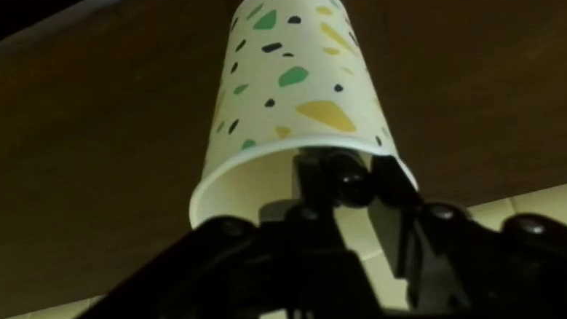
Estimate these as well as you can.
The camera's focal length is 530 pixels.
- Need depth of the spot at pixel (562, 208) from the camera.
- 41 cm
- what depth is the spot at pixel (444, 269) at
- 11 cm
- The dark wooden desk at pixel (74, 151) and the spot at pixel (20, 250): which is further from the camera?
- the spot at pixel (20, 250)
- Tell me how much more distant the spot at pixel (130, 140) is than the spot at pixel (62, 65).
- 6 cm
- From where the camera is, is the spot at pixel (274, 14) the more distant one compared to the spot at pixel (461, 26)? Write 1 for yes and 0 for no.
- 0
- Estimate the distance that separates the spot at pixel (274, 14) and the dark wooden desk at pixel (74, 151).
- 20 cm
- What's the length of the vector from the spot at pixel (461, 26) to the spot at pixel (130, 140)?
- 21 cm
